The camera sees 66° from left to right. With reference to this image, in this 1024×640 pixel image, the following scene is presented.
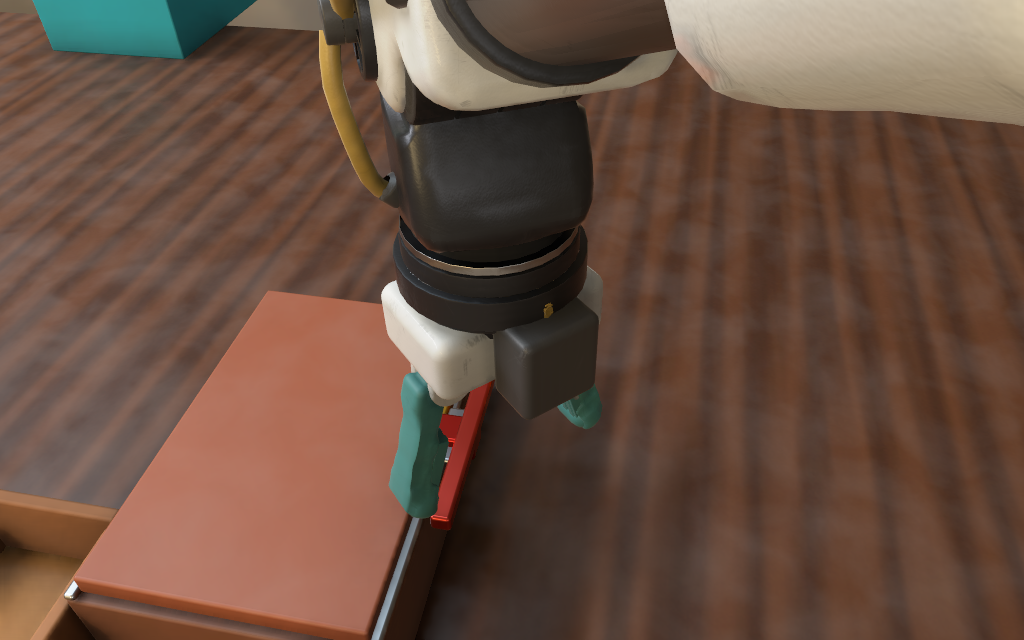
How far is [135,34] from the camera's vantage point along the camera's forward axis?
0.942 m

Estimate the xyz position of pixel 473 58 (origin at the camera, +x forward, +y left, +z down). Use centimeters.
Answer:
(16.0, 0.8, -5.3)

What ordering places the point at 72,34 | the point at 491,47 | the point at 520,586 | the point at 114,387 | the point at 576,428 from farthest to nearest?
the point at 72,34
the point at 114,387
the point at 576,428
the point at 520,586
the point at 491,47

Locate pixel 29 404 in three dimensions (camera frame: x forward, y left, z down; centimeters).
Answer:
(52.4, 32.3, 5.7)

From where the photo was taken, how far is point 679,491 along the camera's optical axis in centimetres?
46.2

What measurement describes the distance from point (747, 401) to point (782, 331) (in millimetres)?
79

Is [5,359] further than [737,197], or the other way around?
[737,197]

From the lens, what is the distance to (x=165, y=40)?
0.939 meters

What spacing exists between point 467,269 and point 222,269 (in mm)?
443

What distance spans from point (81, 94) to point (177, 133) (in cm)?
17.1

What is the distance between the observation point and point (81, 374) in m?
0.544

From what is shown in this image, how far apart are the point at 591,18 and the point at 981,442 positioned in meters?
0.487

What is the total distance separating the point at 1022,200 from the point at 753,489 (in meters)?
0.433

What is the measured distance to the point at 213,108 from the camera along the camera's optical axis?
85.2 cm

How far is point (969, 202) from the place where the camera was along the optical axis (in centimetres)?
68.7

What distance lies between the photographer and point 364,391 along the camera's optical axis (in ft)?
1.430

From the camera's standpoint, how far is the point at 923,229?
2.158 feet

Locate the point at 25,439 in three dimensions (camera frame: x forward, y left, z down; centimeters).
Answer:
(50.1, 31.2, 7.7)

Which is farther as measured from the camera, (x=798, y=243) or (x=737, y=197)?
(x=737, y=197)

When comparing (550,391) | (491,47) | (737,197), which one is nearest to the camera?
(491,47)

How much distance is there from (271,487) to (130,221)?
1.337 feet

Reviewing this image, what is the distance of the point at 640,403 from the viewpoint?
1.689ft

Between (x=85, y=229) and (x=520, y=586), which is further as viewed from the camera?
(x=85, y=229)
